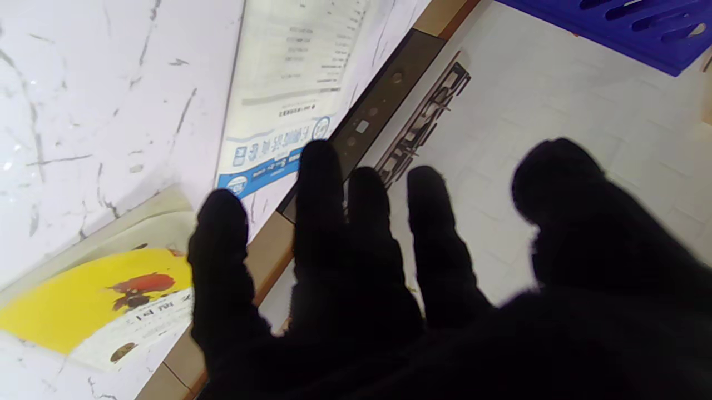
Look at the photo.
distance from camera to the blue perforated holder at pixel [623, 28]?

8.6 in

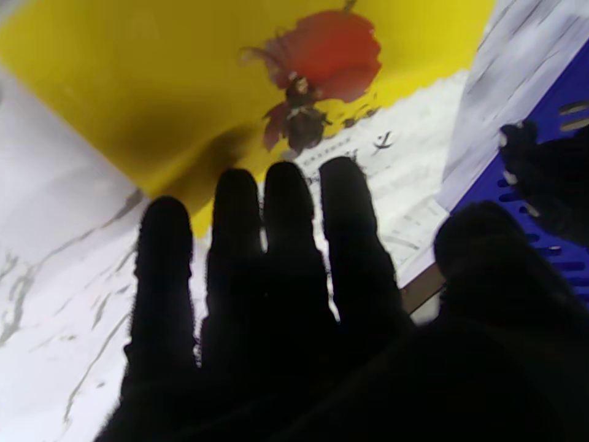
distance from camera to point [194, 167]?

5.2 in

